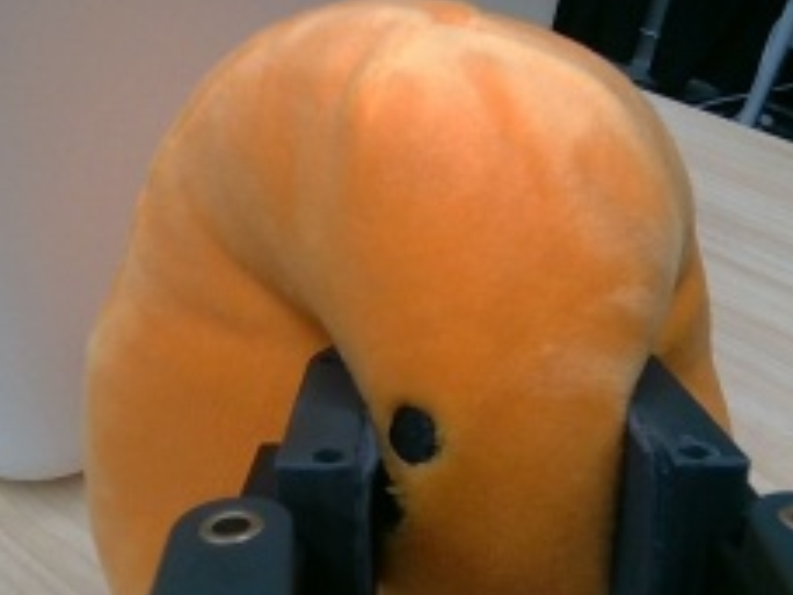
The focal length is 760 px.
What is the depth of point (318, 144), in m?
0.08
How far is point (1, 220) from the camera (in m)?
0.15
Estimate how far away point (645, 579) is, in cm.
7.2
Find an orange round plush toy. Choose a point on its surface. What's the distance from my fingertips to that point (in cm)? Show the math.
Where the fingertips would meet: pixel (476, 388), depth ≈ 11.2 cm
Orange round plush toy: pixel (415, 200), depth ≈ 7.4 cm
Ahead = object depth - fingertip depth = 7.4 - 11.2 = -3.8 cm
Right of the fingertips ≈ -0.9 cm
Down from the fingertips ≈ -2.1 cm
Distance = sqrt(ahead^2 + right^2 + down^2) = sqrt((-3.8)^2 + (-0.9)^2 + (-2.1)^2) = 4.4 cm
